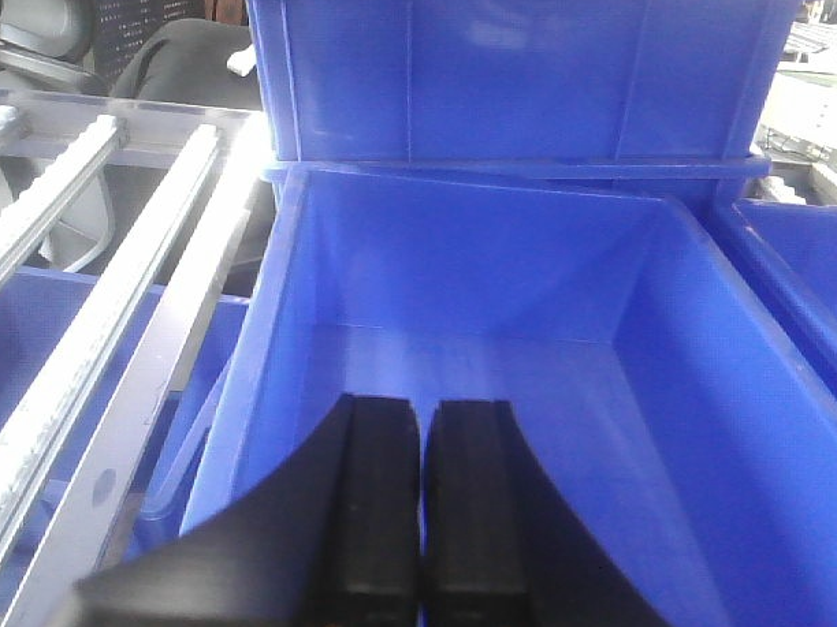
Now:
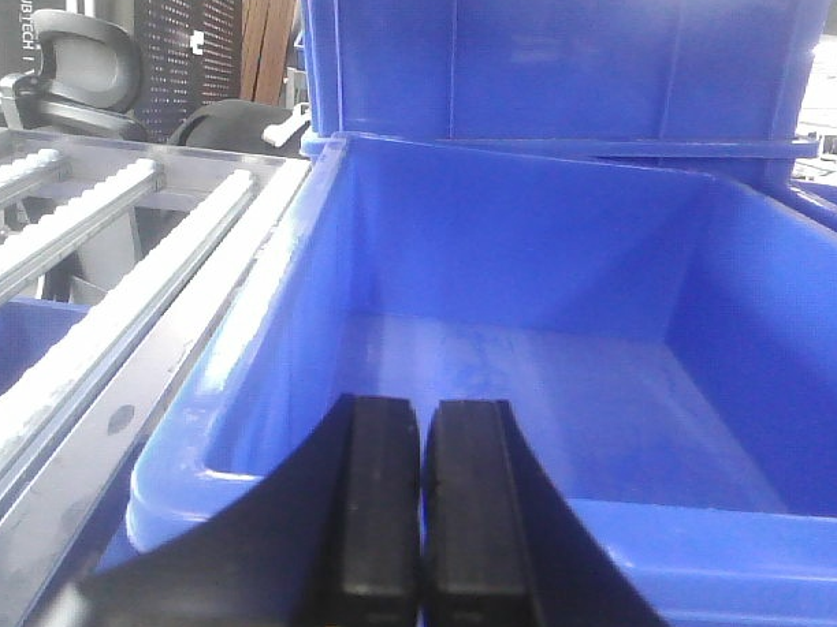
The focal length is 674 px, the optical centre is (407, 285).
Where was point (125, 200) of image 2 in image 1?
[92, 166]
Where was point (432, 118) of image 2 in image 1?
[390, 142]
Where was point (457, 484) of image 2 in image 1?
on the gripper
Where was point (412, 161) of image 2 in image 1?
[371, 189]
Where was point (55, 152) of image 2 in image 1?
[12, 109]
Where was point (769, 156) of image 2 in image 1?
[721, 177]
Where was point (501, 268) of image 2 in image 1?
[460, 283]
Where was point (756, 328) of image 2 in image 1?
[688, 369]
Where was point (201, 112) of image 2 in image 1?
[160, 36]
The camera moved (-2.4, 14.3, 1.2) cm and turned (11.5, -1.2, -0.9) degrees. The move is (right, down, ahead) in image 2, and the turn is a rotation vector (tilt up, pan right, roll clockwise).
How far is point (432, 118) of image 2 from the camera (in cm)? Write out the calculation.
Match in image 1: (390, 142)
Lens distortion: small
With the camera's turn undone = (390, 142) rotated by (-11.5, 1.2, 0.9) degrees = (406, 279)
Disparity in y = 279 - 118 = 161 px
Pixels from centre = 279 - 285 = -6 px
Depth = (focal length * move down - pixels from centre * move ahead) / disparity = (674 * 14.3 - (-6) * 1.2) / 161 = (9638.2 - (-7.2)) / 161 = 9645.4 / 161 = 59.9 cm
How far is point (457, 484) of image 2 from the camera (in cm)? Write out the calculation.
Match in image 1: it moves with the camera, so can't triangulate
Estimated depth: about 8.9 cm
